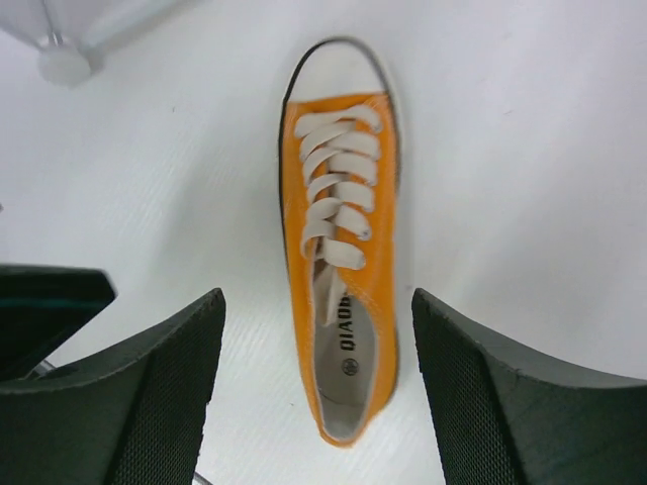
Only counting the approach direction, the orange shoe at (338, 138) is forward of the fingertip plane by 4.6 inches.
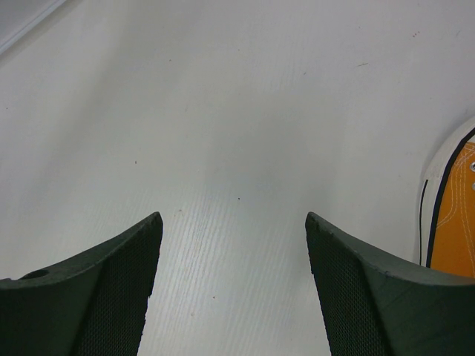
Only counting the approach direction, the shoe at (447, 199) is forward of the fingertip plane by 2.4 inches.
